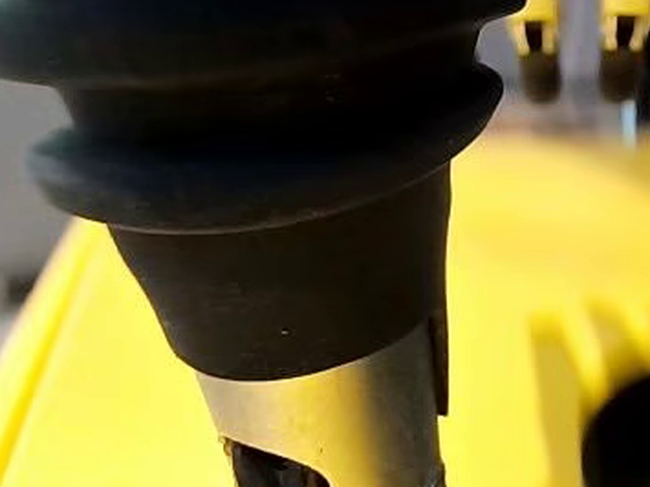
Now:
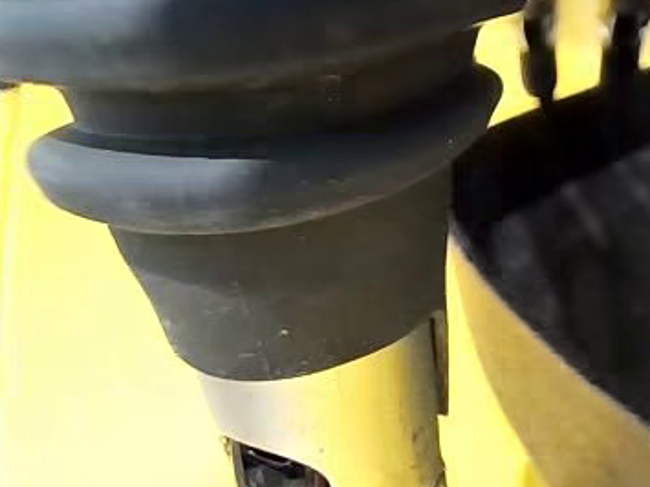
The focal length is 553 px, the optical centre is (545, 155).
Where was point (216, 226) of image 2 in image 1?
on the gripper
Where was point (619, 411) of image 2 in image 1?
out of view
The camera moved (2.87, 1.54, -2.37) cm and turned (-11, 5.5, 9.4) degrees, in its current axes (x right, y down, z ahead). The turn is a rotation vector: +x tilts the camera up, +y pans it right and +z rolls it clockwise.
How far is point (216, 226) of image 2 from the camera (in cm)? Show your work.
In image 1: it moves with the camera, so can't triangulate
Depth ~ 5.0 cm
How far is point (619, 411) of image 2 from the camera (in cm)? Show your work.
In image 1: out of view, so can't triangulate
Depth ~ 8.5 cm
